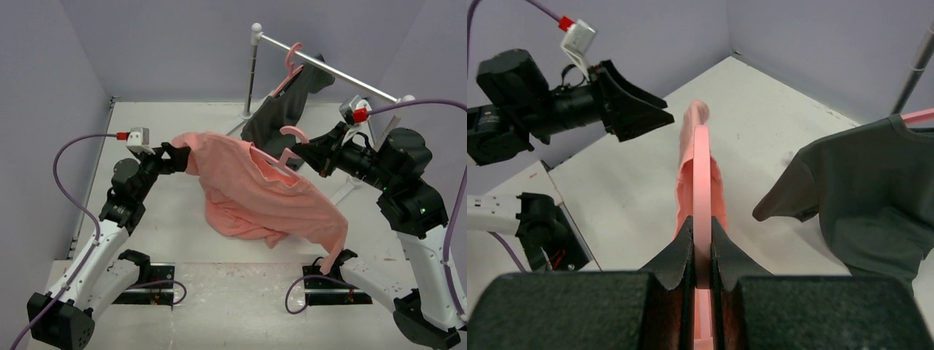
(1) Identify whichever of pixel (612,156) and pixel (743,38) lies farther from the camera. Return JSON.
Solution: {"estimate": "pixel (743,38)"}
(2) More than 0.54 m between the camera and pixel (757,118)? Return JSON.
Solution: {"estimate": true}
(3) Determine whether pixel (540,201) is positioned farther from the camera than pixel (599,180). Return JSON.
Solution: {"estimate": false}
(4) Report the depth value at pixel (844,66). (in m) Return JSON.
Solution: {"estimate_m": 0.702}
(5) How far back from the lens is pixel (520,188), in m? Return JSON.
Solution: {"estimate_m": 0.782}
